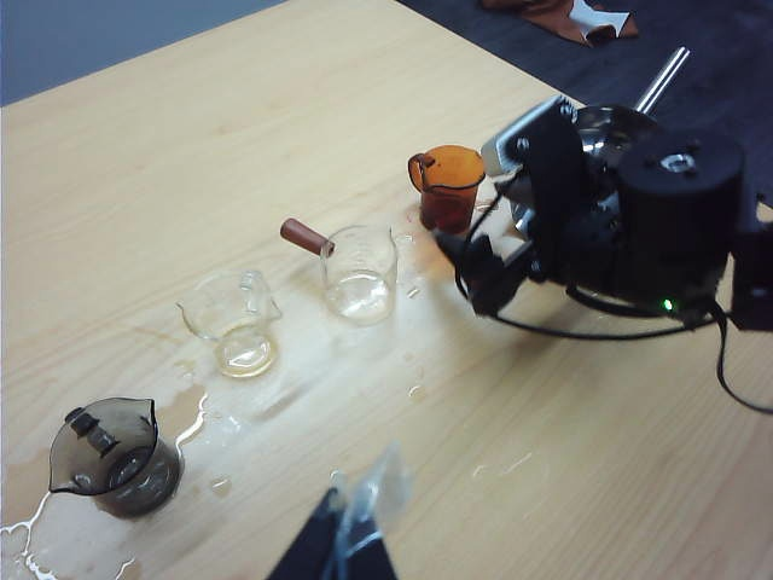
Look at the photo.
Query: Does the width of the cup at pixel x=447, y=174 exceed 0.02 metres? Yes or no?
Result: Yes
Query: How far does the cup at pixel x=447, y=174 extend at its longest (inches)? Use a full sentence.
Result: Along its longest axis, the cup at pixel x=447, y=174 measures 3.1 inches.
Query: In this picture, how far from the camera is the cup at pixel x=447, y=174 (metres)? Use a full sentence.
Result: From the lens, the cup at pixel x=447, y=174 is about 0.479 metres away.
